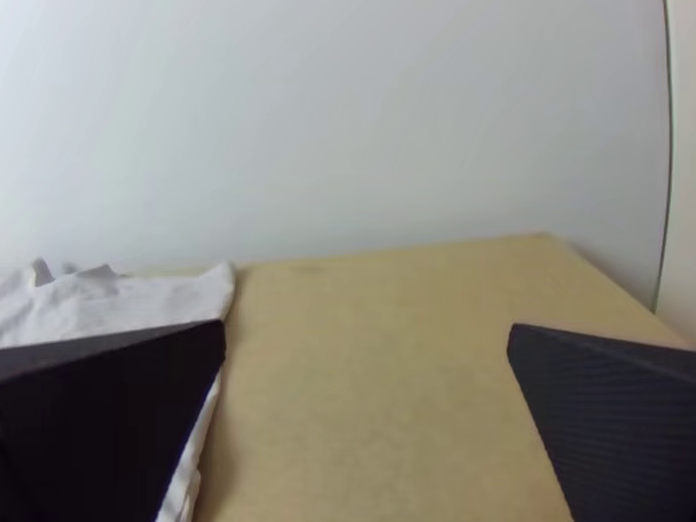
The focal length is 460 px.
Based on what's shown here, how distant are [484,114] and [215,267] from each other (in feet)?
1.281

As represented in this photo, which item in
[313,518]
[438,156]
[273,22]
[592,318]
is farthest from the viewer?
[438,156]

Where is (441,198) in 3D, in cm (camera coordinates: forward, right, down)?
(58.0, 12.0, -8.0)

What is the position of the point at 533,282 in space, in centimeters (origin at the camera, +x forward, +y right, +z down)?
(45.7, 19.5, 2.5)

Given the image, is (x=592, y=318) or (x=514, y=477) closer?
(x=514, y=477)

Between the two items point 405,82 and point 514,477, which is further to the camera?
point 405,82

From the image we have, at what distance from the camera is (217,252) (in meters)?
0.590

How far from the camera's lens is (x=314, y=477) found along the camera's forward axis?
252 millimetres

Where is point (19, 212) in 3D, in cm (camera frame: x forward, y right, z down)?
(55.7, -49.3, -5.9)

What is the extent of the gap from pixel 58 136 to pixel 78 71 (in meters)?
0.095

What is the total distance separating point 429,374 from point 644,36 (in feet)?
1.902

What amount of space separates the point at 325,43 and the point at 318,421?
42.1 cm

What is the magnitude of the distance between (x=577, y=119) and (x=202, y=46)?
0.504 m

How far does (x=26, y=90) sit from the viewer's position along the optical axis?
496 millimetres

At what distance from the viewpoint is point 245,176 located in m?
0.558

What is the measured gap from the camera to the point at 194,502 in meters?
0.230

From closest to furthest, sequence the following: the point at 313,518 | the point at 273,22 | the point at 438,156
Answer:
the point at 313,518 → the point at 273,22 → the point at 438,156

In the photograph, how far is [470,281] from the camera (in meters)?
0.479

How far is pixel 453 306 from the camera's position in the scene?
433 millimetres

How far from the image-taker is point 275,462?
0.872ft

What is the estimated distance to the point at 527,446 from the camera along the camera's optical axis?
25.0cm

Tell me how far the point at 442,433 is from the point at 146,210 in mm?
471

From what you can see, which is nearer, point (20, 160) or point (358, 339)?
point (358, 339)
